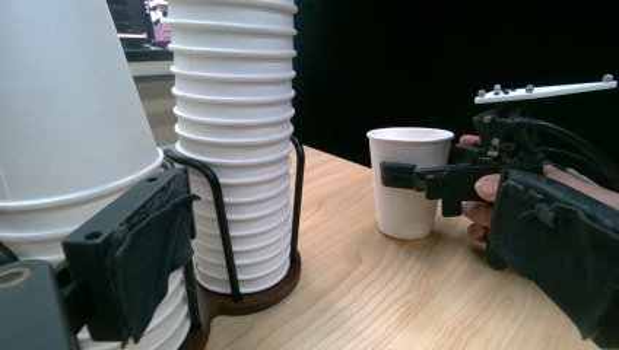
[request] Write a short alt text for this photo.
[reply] A hand-held black gripper holds a white paper cup on a wooden table near tall stacks of cups.
[request] What's the range from the camera to the spot at pixel (x=262, y=149)?
[reply] The spot at pixel (x=262, y=149) sits about 21.6 centimeters away.
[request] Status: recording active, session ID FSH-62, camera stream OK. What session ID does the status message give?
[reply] FSH-62
[request] how far is the spot at pixel (x=364, y=32) from the spot at pixel (x=6, y=110) in real life
[reply] 124.3 centimeters
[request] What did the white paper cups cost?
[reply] The photo can't show what the cups cost, so I can't tell.
[request] how far away is the spot at pixel (x=389, y=117) from the cup near (x=405, y=203)
[reply] Best guess: 97.9 centimeters.
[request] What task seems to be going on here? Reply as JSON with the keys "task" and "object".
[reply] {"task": "handling a cup with a gripper near stacks of cups", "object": "white paper cup"}
[request] Please tell me the depth of the spot at pixel (x=483, y=183) as seen from the camera.
[reply] 25.5 centimeters from the camera.
